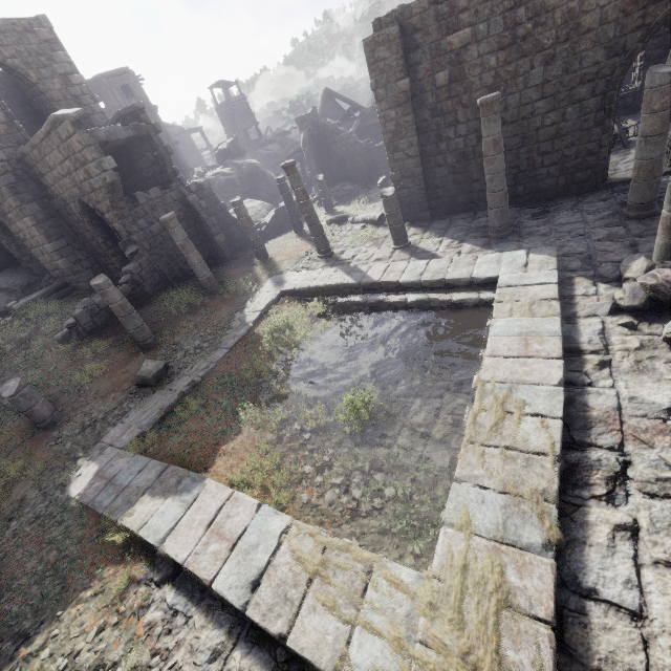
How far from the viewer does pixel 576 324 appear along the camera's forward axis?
22.1ft

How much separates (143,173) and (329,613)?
60.7 feet

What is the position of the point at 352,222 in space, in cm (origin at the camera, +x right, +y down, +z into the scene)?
(90, -583, 1736)

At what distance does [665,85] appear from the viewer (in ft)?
24.5

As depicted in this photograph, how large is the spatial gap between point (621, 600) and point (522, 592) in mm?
994

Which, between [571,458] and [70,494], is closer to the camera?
[571,458]

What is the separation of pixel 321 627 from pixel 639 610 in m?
3.33

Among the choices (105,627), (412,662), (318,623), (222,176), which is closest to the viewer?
(412,662)

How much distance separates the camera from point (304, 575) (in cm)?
438

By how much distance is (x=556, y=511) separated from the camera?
13.3 feet

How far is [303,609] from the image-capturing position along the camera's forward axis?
13.3ft

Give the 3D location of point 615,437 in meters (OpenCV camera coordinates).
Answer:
(3.97, 1.45, 4.75)

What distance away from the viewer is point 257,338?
1076 cm

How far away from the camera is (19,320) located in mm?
15234

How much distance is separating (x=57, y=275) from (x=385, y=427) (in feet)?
63.8

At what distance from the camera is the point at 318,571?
14.3 ft

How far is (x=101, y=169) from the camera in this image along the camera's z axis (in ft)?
38.8

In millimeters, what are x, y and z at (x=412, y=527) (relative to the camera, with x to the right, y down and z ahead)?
(1129, 2818, 4914)

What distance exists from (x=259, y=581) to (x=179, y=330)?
375 inches

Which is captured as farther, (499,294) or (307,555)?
(499,294)

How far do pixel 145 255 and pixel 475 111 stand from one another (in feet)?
45.1

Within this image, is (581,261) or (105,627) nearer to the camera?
(105,627)

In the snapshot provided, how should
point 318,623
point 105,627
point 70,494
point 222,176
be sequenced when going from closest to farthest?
point 318,623 < point 105,627 < point 70,494 < point 222,176
